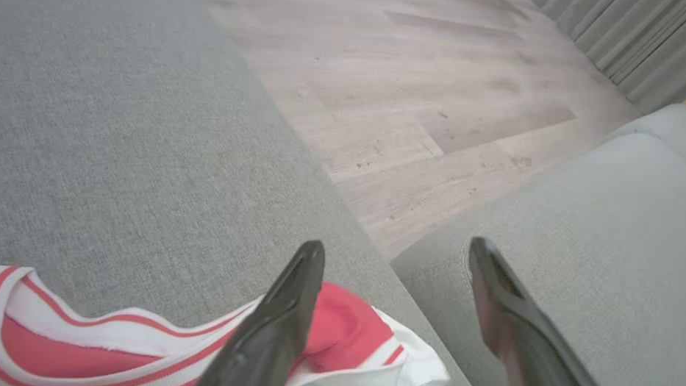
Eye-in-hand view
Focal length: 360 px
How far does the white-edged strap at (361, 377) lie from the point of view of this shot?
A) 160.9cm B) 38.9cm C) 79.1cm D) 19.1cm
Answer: D
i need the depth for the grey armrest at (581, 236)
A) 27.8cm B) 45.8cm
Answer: B
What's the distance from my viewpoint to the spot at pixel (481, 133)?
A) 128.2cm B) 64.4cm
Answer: A
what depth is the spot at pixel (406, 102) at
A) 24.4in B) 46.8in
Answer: B
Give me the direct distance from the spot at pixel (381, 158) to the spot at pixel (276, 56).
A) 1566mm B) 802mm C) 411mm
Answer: C
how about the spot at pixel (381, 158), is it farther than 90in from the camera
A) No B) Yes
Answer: A
